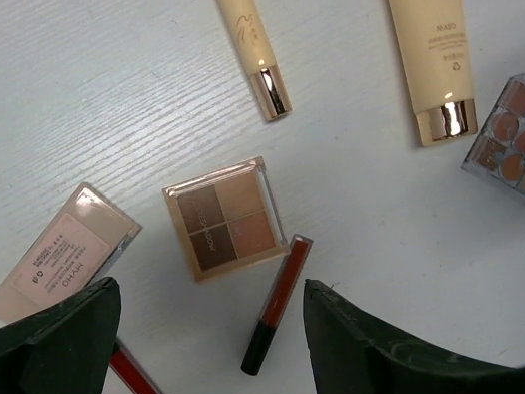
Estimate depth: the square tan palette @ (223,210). The square tan palette @ (223,210) sits about 26.0 cm away.
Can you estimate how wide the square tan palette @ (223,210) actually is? The square tan palette @ (223,210): about 6.7 cm.
